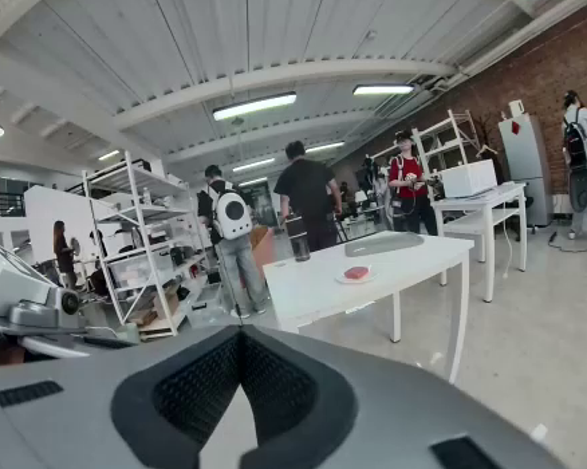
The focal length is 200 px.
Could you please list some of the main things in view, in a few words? Tables, shelves, people, fridge, ceiling lights
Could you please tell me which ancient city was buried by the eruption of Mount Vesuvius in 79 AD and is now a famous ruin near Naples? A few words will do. The city of Pompeii
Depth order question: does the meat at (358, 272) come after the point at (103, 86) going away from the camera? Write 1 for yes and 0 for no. 0
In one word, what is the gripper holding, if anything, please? Nothing
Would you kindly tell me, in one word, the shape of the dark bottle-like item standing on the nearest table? Cylindrical
